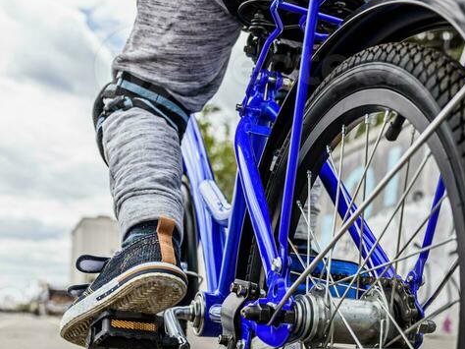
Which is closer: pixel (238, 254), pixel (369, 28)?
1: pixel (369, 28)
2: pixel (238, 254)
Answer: 1
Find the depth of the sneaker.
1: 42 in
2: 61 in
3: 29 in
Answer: 1
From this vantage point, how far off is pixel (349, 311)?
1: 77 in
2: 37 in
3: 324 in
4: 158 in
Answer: 2
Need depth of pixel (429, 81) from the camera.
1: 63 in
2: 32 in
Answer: 2
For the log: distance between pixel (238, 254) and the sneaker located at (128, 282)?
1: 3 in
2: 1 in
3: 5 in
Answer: 3
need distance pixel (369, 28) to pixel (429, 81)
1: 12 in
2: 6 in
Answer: 2
